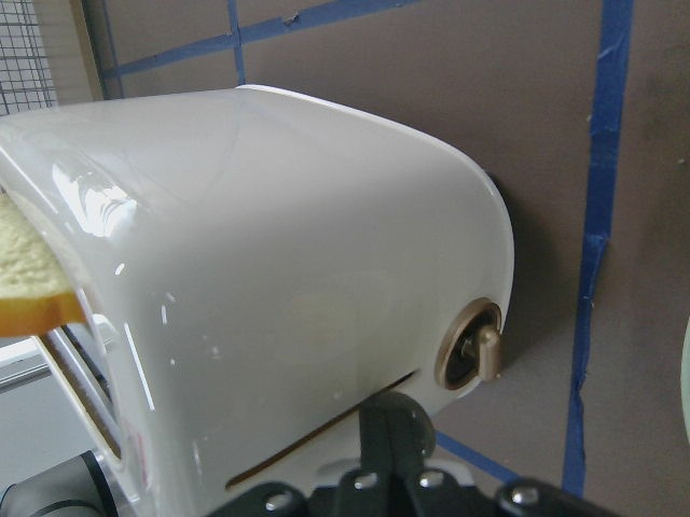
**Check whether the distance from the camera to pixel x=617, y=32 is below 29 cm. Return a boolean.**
True

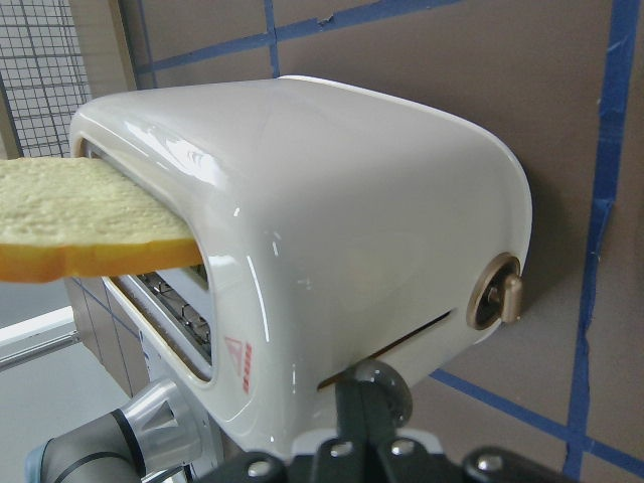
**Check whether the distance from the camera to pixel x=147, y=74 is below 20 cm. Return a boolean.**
False

